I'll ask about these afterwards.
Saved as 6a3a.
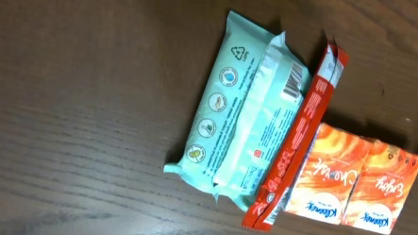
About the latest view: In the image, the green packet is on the right.
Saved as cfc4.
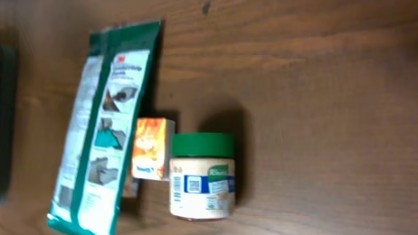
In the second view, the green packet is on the left.
